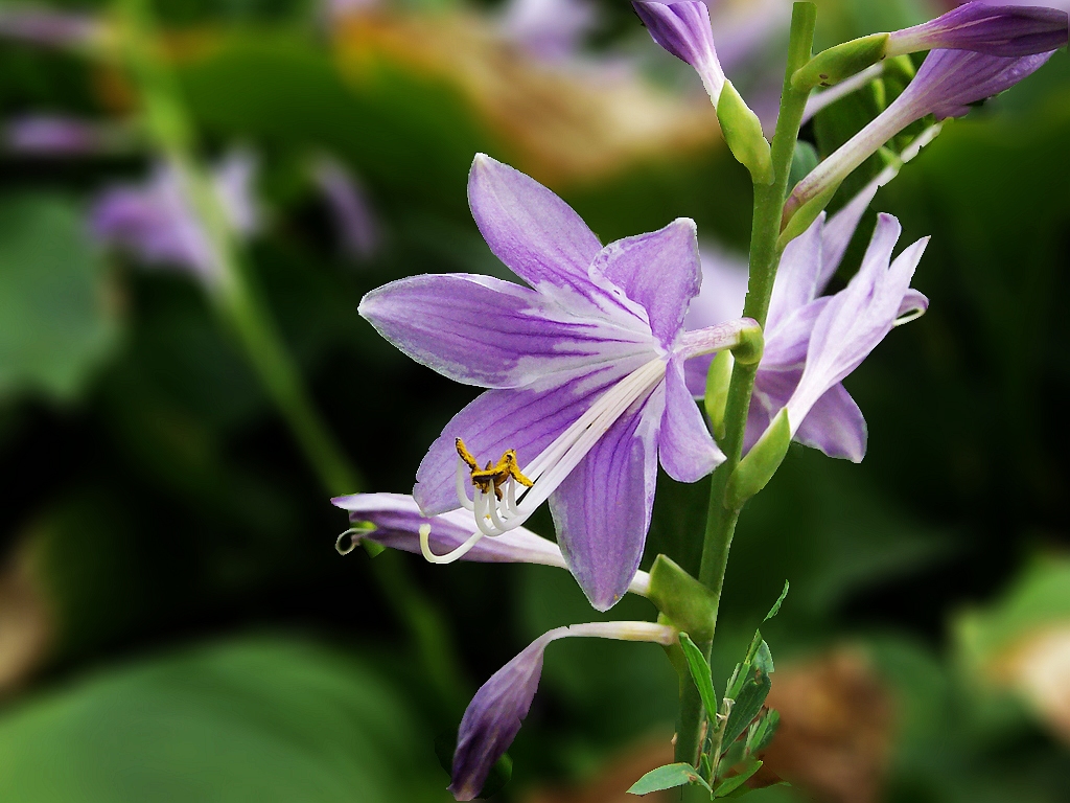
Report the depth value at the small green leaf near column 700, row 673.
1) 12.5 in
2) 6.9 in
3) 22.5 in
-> 2) 6.9 in
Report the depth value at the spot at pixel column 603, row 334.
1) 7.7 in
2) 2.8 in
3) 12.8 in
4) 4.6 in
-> 1) 7.7 in
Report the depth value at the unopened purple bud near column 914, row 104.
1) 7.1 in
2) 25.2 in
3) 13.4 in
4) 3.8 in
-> 1) 7.1 in
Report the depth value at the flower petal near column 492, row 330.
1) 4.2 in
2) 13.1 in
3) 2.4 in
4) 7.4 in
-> 4) 7.4 in
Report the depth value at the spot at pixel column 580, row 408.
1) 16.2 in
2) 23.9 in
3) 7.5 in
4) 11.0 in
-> 3) 7.5 in
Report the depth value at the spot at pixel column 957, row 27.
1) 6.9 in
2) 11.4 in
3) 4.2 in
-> 1) 6.9 in
